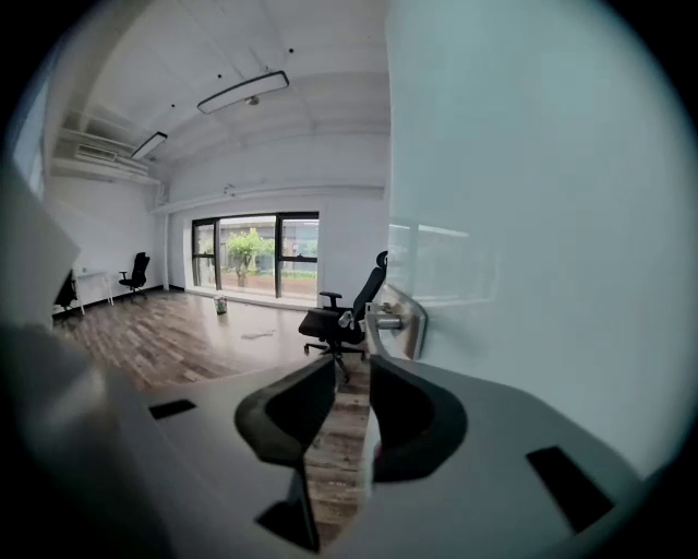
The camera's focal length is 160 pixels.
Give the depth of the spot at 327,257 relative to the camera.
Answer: ~2.77 metres
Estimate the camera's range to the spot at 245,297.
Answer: ~3.18 metres
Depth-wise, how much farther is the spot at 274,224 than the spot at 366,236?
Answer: ~0.47 metres
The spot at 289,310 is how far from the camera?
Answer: ~2.96 metres
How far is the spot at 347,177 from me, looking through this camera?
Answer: ~2.36 metres
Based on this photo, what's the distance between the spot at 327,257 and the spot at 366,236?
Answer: ~0.75 metres
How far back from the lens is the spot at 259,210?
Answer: ~2.86 metres
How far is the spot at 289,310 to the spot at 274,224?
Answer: ~1.74 metres
